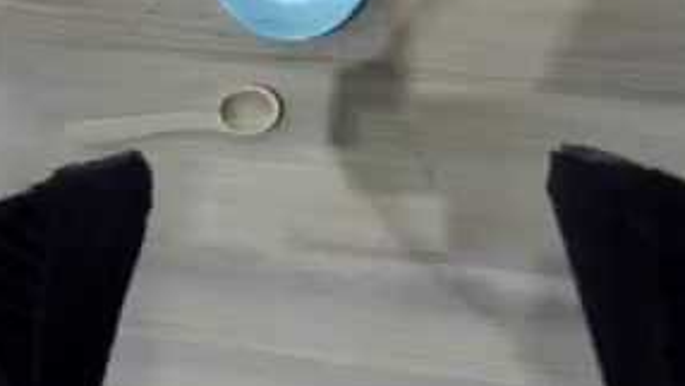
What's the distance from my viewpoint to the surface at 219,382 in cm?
46.3
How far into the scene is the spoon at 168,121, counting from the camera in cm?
43.6
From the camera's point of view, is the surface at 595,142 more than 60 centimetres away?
no
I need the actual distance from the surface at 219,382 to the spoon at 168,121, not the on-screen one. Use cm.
13.8
